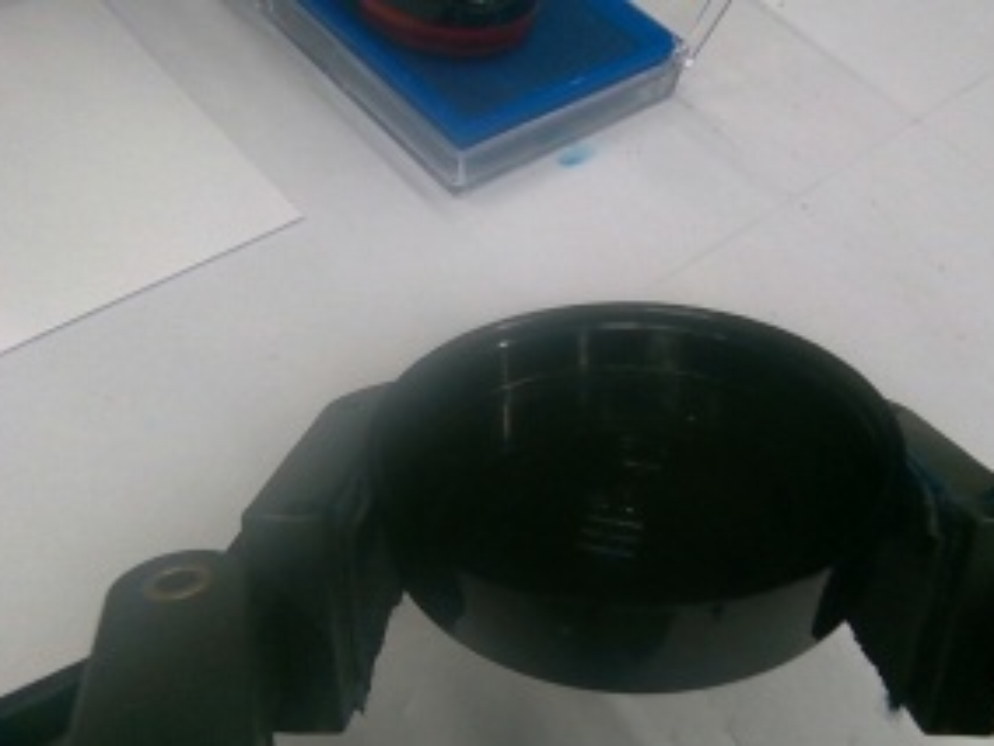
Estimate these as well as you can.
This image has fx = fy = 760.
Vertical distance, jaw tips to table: 4.1 cm
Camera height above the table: 13.7 cm
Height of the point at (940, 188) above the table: 0.0 cm
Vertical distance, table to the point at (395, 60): 1.5 cm
